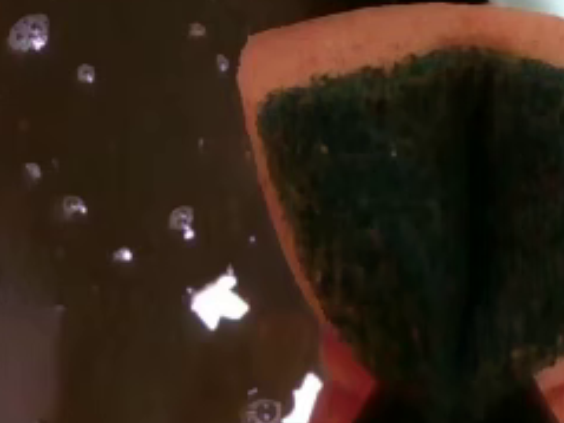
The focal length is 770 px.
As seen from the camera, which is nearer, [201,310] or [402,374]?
[402,374]

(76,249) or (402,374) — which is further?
(76,249)

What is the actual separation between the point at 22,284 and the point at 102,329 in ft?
0.074

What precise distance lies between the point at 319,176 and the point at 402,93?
13mm

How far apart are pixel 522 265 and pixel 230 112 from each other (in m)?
0.124

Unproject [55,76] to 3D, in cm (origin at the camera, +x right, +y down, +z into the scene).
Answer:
(-5.3, -3.3, 19.7)

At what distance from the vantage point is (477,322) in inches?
3.17

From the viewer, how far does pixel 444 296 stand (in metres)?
0.081

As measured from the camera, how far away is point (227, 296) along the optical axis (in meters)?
0.209

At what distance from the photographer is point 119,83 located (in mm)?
196

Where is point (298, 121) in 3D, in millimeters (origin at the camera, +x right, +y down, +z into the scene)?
(2, -10, 89)

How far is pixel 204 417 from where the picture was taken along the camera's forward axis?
0.220 meters

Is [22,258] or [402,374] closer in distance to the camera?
[402,374]

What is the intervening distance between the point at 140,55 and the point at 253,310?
0.232ft

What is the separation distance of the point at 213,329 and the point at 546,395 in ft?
0.457

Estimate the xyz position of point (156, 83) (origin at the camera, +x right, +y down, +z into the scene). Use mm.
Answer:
(-29, -31, 195)

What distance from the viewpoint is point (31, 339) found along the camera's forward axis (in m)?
0.218

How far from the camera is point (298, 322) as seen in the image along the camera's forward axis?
0.688ft

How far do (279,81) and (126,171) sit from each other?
118mm

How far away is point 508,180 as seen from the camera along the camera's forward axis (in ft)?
0.272

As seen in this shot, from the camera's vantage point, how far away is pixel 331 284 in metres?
0.087
